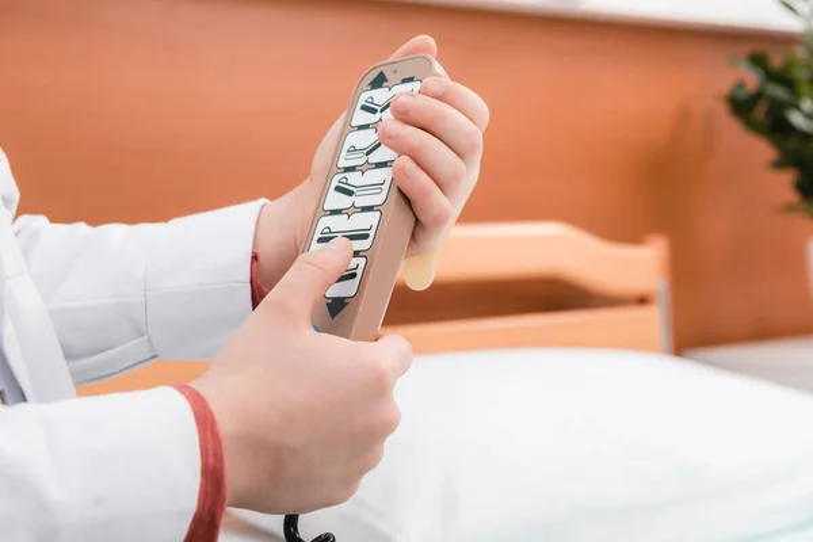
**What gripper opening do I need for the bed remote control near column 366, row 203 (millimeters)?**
Approximately 61 mm.

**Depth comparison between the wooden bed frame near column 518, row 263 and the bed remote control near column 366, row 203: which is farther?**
That's the wooden bed frame.

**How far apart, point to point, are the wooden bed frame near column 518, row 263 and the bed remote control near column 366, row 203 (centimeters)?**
My estimate is 61.2 cm.

